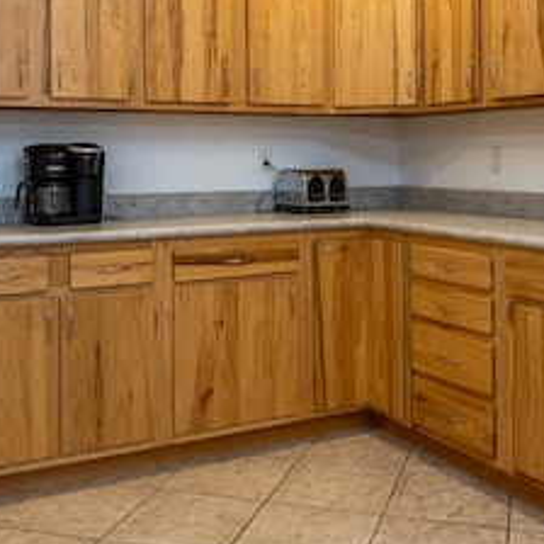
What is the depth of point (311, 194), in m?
3.889
